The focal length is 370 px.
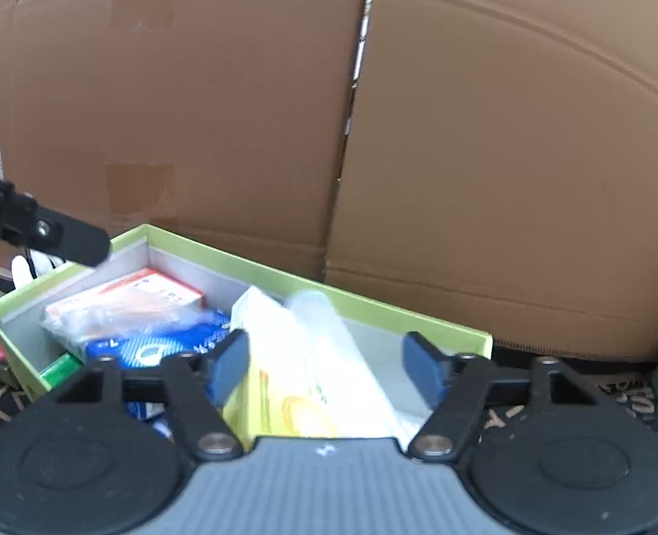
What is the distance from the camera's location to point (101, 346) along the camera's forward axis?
183 mm

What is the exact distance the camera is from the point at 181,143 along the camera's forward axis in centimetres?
26.5

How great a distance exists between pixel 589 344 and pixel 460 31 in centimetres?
38.3

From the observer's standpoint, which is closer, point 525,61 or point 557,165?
point 525,61

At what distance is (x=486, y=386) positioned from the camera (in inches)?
3.01

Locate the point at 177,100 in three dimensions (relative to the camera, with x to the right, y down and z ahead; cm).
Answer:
(-11.6, -12.6, 24.8)

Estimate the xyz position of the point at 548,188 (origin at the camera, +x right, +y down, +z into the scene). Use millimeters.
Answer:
(190, -65, 277)

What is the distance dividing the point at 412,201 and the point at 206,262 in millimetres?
164

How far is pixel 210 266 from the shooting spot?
265 millimetres

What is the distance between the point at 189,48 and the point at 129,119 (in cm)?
7.4

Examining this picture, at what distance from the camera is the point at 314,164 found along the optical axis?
279 mm

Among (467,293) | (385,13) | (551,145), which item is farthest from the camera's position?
(467,293)

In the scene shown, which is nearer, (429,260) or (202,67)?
(202,67)

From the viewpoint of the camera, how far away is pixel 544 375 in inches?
3.02

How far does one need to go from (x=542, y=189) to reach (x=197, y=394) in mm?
308

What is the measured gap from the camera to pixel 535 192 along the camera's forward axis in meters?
0.280

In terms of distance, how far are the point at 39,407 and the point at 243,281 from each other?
0.207 m

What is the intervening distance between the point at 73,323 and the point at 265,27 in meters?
0.241

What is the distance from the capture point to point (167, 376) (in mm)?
79

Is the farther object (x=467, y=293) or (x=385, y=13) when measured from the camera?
(x=467, y=293)

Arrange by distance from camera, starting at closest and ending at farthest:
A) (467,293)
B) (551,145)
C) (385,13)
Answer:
(385,13)
(551,145)
(467,293)

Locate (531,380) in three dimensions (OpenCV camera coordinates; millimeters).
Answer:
(47, 27, 75)

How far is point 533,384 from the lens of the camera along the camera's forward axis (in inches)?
2.89
